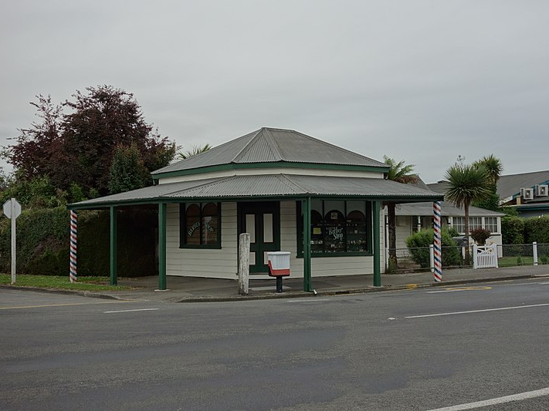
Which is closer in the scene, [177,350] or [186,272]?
[177,350]

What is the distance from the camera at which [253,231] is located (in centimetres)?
2127

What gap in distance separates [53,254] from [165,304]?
1066cm

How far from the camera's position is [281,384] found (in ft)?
22.3

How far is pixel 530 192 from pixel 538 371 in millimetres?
43881

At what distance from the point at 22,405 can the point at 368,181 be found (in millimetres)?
17689

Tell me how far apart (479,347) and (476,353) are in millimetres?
446

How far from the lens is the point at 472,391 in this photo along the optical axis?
6465mm

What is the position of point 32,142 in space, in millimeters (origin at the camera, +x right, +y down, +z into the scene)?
(-12950, -3392, 33286)

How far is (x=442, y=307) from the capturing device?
1324cm

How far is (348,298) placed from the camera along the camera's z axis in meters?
15.8

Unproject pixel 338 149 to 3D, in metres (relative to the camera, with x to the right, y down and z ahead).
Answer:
(2.58, -2.27, 24.95)

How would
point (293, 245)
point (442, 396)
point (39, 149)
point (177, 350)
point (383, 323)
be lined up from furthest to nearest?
point (39, 149) → point (293, 245) → point (383, 323) → point (177, 350) → point (442, 396)

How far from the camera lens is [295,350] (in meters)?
8.65

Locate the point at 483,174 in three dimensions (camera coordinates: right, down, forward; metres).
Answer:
(9.22, -1.36, 27.23)

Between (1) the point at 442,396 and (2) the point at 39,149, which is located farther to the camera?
(2) the point at 39,149

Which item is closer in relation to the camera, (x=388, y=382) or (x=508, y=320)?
(x=388, y=382)

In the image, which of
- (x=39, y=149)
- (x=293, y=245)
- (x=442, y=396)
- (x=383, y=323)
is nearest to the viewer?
(x=442, y=396)

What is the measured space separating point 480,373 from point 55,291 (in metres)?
14.6

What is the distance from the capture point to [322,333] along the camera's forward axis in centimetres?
1005

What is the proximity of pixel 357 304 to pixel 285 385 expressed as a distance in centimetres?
762

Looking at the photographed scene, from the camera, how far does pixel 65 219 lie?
23.7 meters

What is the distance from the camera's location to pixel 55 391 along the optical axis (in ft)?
21.7
